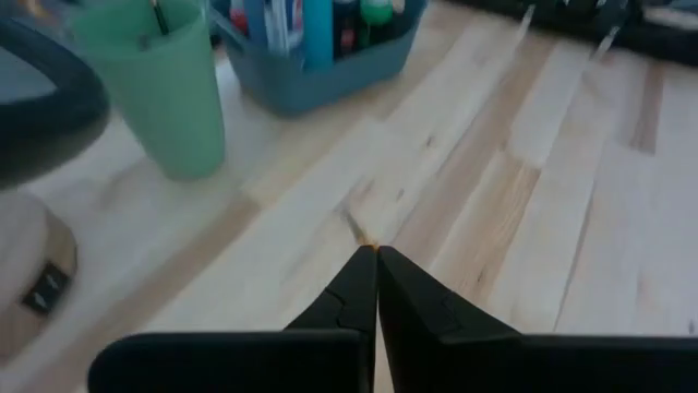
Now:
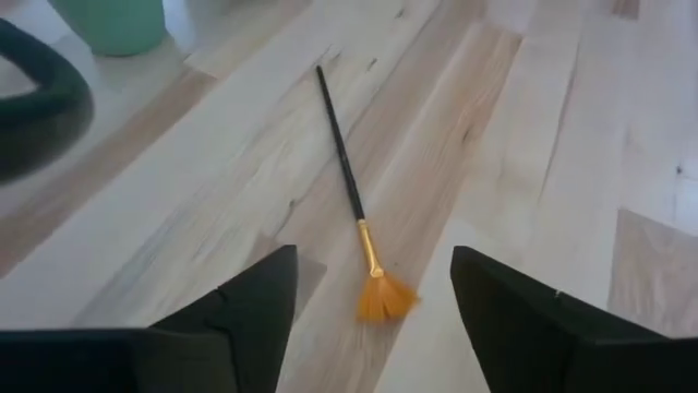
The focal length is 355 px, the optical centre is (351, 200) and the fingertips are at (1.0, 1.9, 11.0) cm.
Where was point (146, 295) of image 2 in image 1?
out of view
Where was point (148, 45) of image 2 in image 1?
[209, 170]
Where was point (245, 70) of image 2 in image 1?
[288, 199]
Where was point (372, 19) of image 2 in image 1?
[403, 147]
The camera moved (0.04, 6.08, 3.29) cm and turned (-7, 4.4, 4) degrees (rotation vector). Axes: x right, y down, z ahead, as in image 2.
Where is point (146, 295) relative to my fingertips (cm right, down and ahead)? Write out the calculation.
Match in image 1: out of view, so can't triangulate
Depth ≈ 16.5 cm
Right of the camera = (x − centre x) × depth ÷ focal length = (146 − 351) × 16.5 ÷ 355 = -9.5 cm
Down from the camera = (y − centre y) × depth ÷ focal length = (295 − 200) × 16.5 ÷ 355 = 4.4 cm
From the fingertips = (right, down, depth) − fingertips = (-9.5, 4.4, 16.5) − (1.0, 1.9, 11.0) = (-10.5, 2.5, 5.5) cm
Would the fingertips close on that exact spot? no
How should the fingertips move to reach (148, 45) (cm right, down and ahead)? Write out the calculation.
Match in image 1: (209, 170)
Lens distortion: small
Corrected for the turn = (209, 170) rotated by (7, -4.4, -4) degrees = (170, 135)
Shift in y = 135 − 45 = 90 px
Pixels from centre = 135 − 200 = -65 px
Depth = (focal length × move down − pixels from centre × move ahead) ÷ shift = (355 × 6.08 − (-65) × 3.29) ÷ 90 = (2158.4 − (-213.85)) ÷ 90 = 2372.25 ÷ 90 = 26.4 cm
Right of the camera ≈ -15.3 cm
Down from the camera ≈ -11.6 cm
From the fingertips = (right, down, depth) − fingertips = (-15.3, -11.6, 26.4) − (1.0, 1.9, 11.0) = (-16.3, -13.5, 15.4) cm
Would the fingertips close on that exact spot? no
